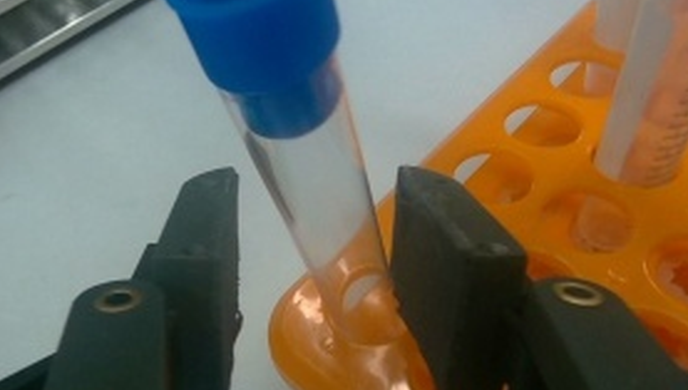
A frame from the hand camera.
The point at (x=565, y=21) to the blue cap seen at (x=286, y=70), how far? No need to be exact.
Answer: 24 centimetres
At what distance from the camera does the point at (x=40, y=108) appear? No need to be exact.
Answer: 27 centimetres
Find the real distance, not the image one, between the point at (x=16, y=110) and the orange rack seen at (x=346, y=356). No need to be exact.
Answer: 25 centimetres
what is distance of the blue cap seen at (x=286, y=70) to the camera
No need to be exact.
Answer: 6 centimetres
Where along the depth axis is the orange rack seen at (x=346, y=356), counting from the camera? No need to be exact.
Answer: 11 centimetres
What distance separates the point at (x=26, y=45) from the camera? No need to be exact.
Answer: 29 centimetres
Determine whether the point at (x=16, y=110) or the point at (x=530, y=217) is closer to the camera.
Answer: The point at (x=530, y=217)
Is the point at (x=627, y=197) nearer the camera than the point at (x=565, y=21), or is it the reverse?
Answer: The point at (x=627, y=197)
